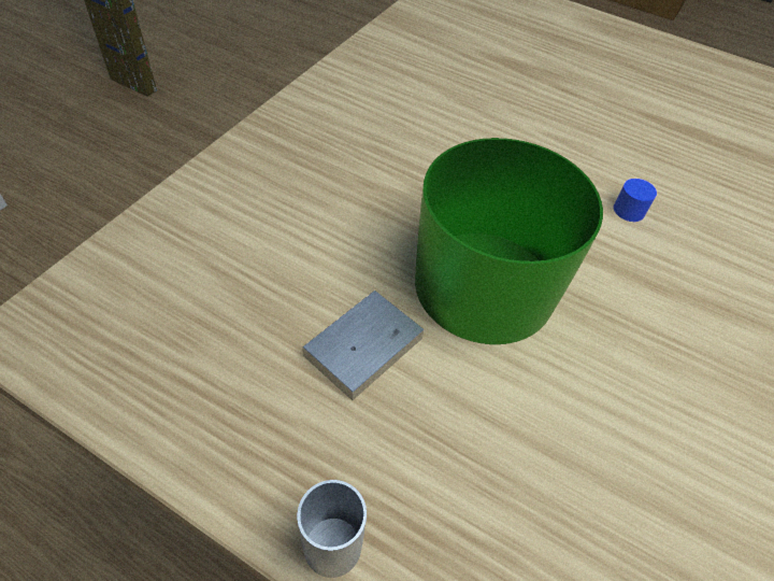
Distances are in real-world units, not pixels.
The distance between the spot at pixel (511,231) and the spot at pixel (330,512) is 31 cm.
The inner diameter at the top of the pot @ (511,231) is 13 cm.
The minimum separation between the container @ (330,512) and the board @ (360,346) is 9 cm.
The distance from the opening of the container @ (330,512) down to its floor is 6 cm.
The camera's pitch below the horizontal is 52 degrees.
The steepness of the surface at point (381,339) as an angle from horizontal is 0 degrees.
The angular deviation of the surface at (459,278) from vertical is 2 degrees.
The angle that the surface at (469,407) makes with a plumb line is 90 degrees.
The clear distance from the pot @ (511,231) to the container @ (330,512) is 17 cm.
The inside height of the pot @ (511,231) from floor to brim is 11 cm.
